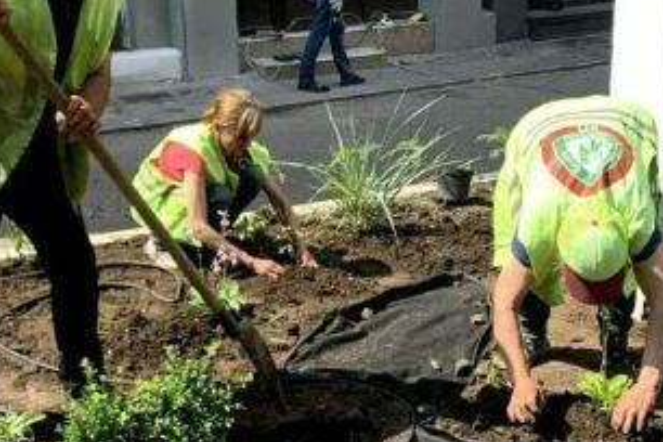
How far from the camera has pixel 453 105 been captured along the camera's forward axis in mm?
9871

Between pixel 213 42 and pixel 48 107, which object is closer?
pixel 48 107

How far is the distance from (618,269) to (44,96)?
1777 mm

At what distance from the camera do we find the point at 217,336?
15.4 feet

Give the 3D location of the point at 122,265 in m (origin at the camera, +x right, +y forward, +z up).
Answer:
(-0.99, 5.58, -0.21)

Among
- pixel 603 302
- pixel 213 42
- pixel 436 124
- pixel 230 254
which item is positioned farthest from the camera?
pixel 213 42

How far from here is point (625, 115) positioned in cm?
405

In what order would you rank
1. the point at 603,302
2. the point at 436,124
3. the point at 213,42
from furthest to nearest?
the point at 213,42 → the point at 436,124 → the point at 603,302

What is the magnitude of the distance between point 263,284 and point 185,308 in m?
0.44

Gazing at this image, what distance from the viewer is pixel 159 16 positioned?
1104cm

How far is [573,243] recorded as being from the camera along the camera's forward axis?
3471 millimetres

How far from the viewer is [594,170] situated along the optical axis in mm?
3676

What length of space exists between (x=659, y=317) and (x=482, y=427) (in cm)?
67

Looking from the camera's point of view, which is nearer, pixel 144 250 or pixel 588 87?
pixel 144 250

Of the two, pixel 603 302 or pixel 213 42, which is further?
pixel 213 42

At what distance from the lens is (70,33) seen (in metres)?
3.63

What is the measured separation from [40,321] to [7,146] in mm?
1527

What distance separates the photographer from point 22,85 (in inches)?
139

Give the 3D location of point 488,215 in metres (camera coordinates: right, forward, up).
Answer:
(0.81, 6.19, 0.03)

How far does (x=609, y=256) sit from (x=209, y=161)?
2.29 m

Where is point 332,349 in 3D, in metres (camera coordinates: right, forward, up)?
(0.00, 4.61, -0.50)

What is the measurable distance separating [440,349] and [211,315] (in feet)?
3.12

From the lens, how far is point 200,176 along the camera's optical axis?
5156 mm
